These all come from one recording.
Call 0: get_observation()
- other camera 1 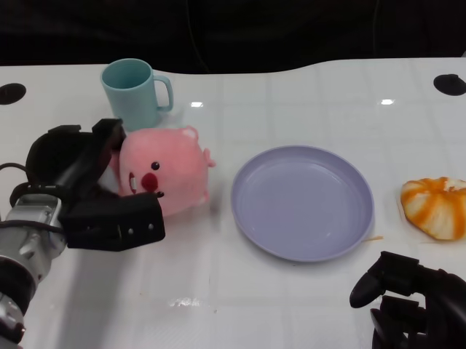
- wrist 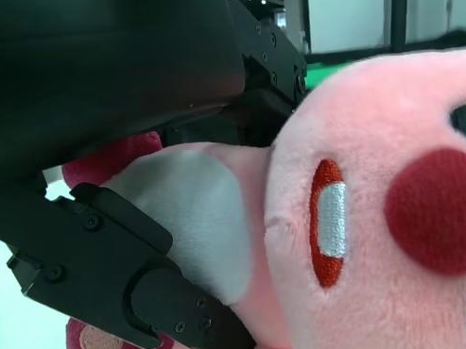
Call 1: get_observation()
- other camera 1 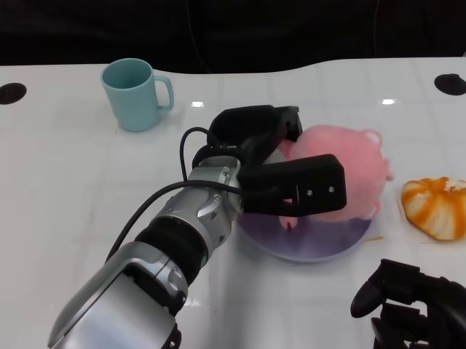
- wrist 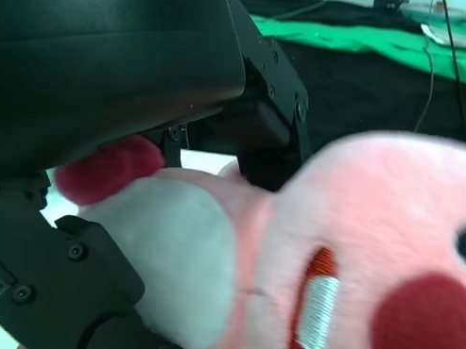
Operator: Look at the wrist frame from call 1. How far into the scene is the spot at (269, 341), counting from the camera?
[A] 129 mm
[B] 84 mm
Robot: B
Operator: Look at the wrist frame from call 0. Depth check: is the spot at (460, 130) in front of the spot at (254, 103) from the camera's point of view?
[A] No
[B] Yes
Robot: B
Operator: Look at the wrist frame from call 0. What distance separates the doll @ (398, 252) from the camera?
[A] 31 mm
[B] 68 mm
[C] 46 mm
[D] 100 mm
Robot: B
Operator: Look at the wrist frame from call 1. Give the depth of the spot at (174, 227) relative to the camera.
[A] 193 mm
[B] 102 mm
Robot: B
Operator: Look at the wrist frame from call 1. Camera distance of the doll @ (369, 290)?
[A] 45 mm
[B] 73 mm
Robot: B
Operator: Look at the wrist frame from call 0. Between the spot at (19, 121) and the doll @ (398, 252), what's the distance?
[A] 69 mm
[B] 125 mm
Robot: A
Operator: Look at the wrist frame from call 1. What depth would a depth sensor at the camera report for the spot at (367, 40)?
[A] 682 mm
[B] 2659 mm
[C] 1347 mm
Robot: A
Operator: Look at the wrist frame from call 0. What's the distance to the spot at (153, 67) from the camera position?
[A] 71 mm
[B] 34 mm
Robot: A
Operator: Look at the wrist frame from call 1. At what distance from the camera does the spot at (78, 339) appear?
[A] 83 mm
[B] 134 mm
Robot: A
